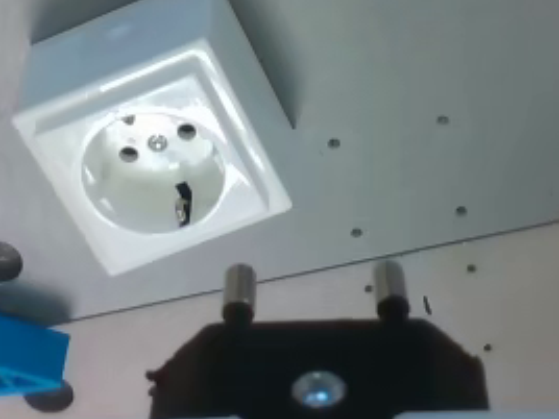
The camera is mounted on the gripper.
**Question:** The white socket: how wide, in cm? Leave out the unit.
**Answer:** 7.3

**Question:** From where this photo was taken, how far away is the white socket, in cm? Leave out the unit.
**Answer:** 34.9

